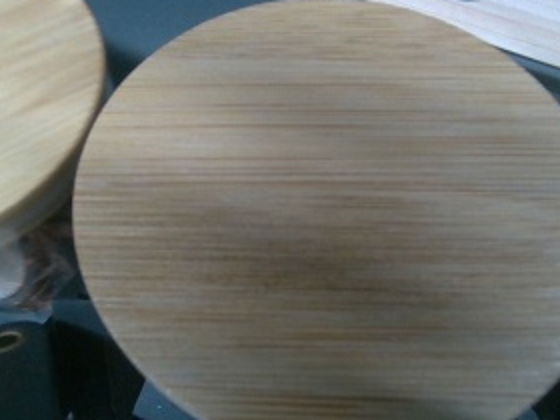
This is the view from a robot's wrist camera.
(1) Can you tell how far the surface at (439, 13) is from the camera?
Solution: 22.4 cm.
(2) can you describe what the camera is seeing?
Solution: a round, light wooden disc with fine horizontal grain fills most of the view, and it looks like a lid. part of another round wooden piece shows at the upper left, with something clear and shiny below it. the background is dark bluish-grey, and there's a pale, wood-like piece at the top right.
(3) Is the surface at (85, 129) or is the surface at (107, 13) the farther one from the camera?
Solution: The surface at (107, 13).
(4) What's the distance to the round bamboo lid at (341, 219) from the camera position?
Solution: 5.7 cm.
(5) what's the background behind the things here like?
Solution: a dark, bluish-grey surface
